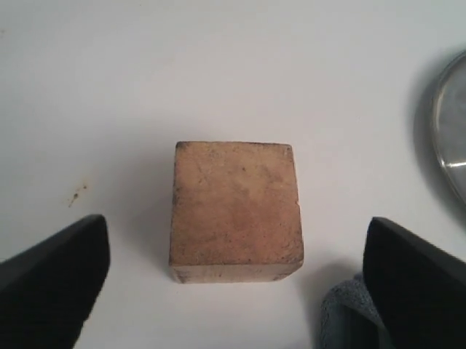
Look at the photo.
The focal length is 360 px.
Using the wooden cube at (234,207) as the anchor, say whether the nearby towel at (338,317) is right or left of it in the image.
right
If the robot picked up the wooden cube at (234,207), which way would it have to carry it in the image to reach the nearby towel at (338,317), down or up?
down
